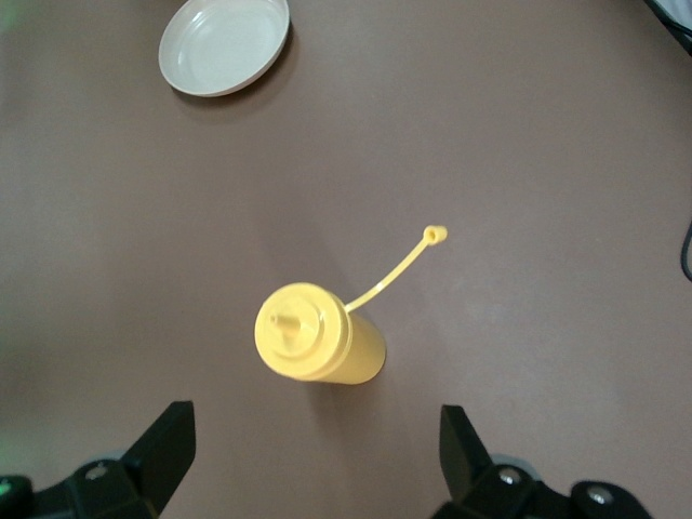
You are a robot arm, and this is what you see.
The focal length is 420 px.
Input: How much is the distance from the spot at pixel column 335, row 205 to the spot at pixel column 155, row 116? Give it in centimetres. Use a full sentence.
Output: The vector from the spot at pixel column 335, row 205 to the spot at pixel column 155, row 116 has a length of 31.9 centimeters.
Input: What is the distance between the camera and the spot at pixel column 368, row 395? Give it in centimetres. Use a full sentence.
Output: Seen from the camera, the spot at pixel column 368, row 395 lies at a depth of 40.8 centimeters.
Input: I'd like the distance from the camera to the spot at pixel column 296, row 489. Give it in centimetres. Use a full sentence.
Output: From the viewpoint of this photo, the spot at pixel column 296, row 489 is 39.8 centimeters away.
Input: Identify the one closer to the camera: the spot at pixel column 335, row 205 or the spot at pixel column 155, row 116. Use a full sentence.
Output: Between the spot at pixel column 335, row 205 and the spot at pixel column 155, row 116, the one that comes first in depth is the spot at pixel column 335, row 205.
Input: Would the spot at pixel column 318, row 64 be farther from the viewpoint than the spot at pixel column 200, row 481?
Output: yes
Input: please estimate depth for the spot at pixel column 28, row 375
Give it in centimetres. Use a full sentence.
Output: Relative to the camera, the spot at pixel column 28, row 375 sits at a depth of 51.4 centimeters.
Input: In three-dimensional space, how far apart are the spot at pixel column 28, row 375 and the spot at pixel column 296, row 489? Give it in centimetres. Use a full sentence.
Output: distance from the spot at pixel column 28, row 375 to the spot at pixel column 296, row 489 is roughly 37.4 centimeters
